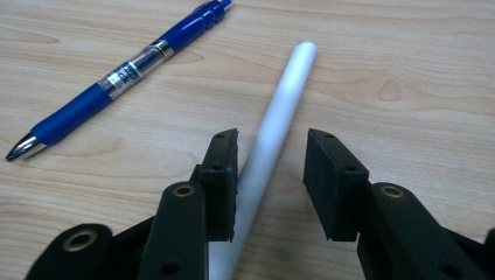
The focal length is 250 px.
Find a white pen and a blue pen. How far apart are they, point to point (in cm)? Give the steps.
White pen: pixel (286, 88), depth ≈ 12.3 cm
Blue pen: pixel (118, 76), depth ≈ 13.4 cm
Gap across the image ≈ 8.8 cm
Depth gap = 13.4 - 12.3 = 1.1 cm
Straight-line distance = √(gap across the image² + depth gap²) = √(8.8² + 1.1²) = 8.9 cm
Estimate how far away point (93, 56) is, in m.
0.155
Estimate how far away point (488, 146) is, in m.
0.117
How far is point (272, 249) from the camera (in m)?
0.103
